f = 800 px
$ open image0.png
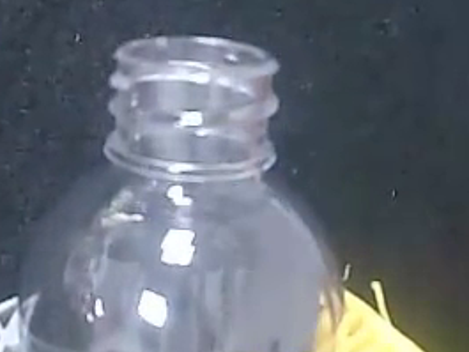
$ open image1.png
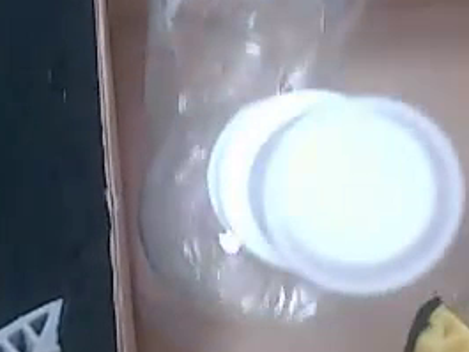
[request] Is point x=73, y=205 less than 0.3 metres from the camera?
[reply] Yes
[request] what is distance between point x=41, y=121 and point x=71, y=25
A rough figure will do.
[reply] Roughly 0.03 metres
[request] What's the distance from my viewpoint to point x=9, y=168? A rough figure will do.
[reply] Roughly 0.22 metres
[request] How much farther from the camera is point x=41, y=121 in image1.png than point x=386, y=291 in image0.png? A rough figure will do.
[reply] 0.03 metres
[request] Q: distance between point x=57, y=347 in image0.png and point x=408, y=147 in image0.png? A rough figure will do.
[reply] Roughly 0.13 metres
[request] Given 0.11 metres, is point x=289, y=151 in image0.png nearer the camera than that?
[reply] No
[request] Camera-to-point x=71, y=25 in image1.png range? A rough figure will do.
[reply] Roughly 0.23 metres
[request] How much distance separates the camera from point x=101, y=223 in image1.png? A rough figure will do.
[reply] Roughly 0.22 metres
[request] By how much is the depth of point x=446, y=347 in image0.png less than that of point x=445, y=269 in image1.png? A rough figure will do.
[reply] 0.04 metres
